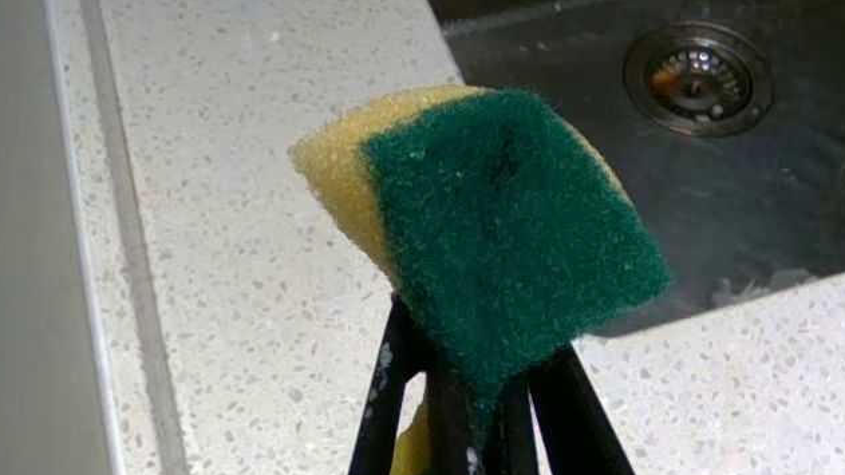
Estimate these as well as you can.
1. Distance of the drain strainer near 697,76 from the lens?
26.4 inches.
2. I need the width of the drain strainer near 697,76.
4.4 inches.
